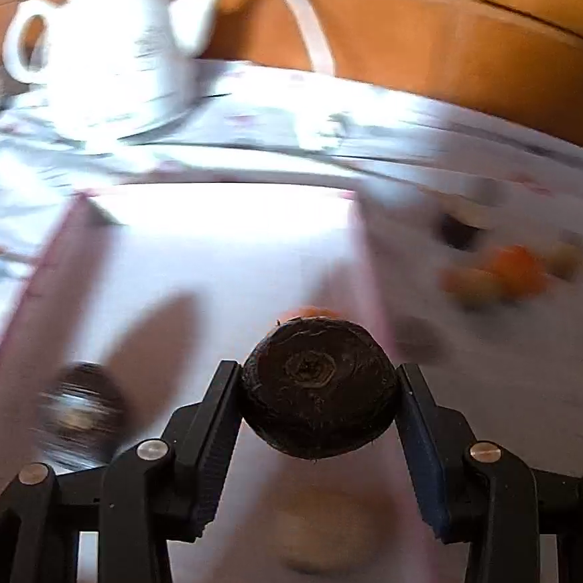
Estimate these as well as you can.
<question>Could a parallel gripper set to 20 millimetres close around the dark brown round fruit near [318, 380]? (Y/N)</question>
<answer>N.</answer>
<question>Who is nearer to the camera, the dark brown round fruit near [318, 380] or the white electric kettle near [117, 72]?</question>
<answer>The dark brown round fruit is the nearer one.</answer>
<question>How much distance lies between the dark brown round fruit near [318, 380] and the white electric kettle near [117, 72], point to point? [millimetres] A rough figure will do.</question>
<answer>About 330 millimetres, straight-line.</answer>
